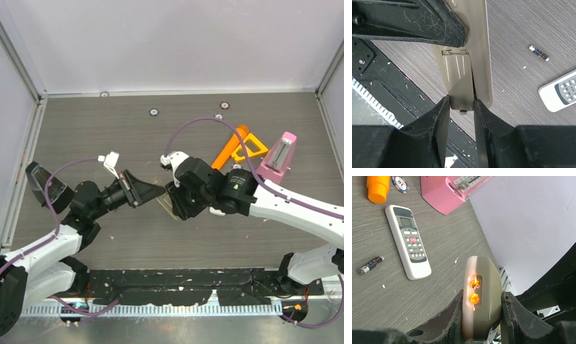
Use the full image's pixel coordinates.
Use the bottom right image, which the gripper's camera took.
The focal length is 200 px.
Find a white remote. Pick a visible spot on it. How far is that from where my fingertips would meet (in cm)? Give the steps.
Where the fingertips would meet: at (485, 294), depth ≈ 14.9 cm
White remote: at (408, 242), depth ≈ 34.4 cm
Forward = object depth - fingertip depth = 34.4 - 14.9 = 19.5 cm
Right of the fingertips ≈ -13.9 cm
Down from the fingertips ≈ -6.7 cm
Distance = √(forward² + right² + down²) = √(19.5² + (-13.9)² + (-6.7)²) = 24.9 cm
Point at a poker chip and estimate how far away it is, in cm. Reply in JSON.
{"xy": [400, 183], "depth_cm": 39.5}
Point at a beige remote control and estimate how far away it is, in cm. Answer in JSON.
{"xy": [481, 292], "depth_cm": 10.8}
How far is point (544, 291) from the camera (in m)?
0.191
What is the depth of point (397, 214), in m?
0.343
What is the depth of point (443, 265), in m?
0.454
